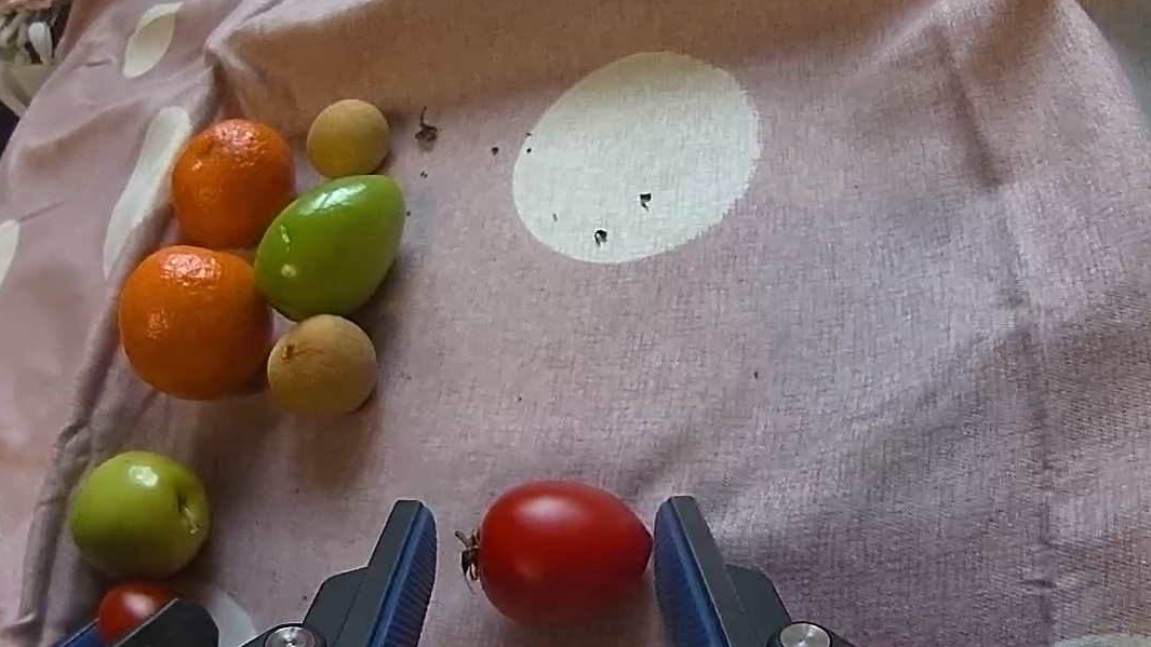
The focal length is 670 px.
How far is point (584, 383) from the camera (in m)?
0.15
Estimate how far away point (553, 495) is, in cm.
11.5
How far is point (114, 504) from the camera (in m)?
0.14
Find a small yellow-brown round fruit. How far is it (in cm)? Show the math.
Position in the image: (323, 362)
Edge pixels: (322, 315), (322, 416)
Size in the image = 416 - 315 = 101 px
Physical size ≈ 2.4 cm
Depth = focal length · physical size / size in the image = 670 · 2.4 / 101 = 15.9 cm
